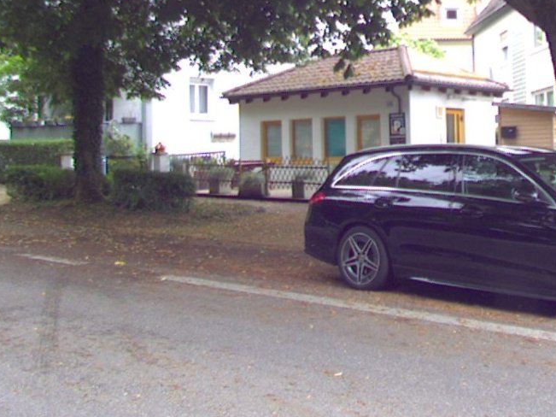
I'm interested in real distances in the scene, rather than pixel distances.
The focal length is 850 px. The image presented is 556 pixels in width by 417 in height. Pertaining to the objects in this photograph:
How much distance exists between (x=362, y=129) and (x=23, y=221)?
8.81 m

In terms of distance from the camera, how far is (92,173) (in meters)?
17.2

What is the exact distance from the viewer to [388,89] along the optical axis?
2079cm

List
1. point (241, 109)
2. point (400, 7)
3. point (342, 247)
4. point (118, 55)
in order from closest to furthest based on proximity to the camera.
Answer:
point (342, 247)
point (400, 7)
point (118, 55)
point (241, 109)

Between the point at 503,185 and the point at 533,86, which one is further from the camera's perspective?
the point at 533,86

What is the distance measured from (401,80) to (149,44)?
6004mm

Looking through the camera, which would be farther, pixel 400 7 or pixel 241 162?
pixel 241 162

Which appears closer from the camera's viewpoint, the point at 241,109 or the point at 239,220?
the point at 239,220

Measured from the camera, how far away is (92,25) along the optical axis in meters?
15.0

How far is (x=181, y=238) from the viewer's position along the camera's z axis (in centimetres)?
1367

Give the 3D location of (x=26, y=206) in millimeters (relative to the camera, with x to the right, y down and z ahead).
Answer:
(-5223, -82, 18556)

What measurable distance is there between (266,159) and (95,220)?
8999 mm

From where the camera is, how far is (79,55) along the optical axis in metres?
16.8

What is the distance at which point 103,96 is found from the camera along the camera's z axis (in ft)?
56.8

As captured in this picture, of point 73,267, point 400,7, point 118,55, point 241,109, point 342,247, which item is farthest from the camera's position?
point 241,109

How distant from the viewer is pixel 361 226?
27.7 ft

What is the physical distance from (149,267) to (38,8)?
5266 millimetres

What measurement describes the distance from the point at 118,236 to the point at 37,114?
17.9 metres

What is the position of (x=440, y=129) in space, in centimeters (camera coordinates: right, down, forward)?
(420, -198, 2161)

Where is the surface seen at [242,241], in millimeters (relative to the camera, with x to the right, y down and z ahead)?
(-522, 468, 13110)

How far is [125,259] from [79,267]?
0.70 m

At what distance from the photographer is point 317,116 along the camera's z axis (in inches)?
896

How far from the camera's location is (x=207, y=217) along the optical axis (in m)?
15.8
